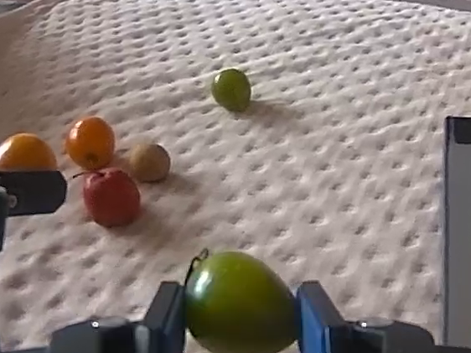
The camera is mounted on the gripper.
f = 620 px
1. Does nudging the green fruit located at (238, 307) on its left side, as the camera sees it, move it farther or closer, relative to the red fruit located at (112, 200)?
Farther.
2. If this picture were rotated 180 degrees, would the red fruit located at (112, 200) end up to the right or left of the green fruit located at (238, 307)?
Right.
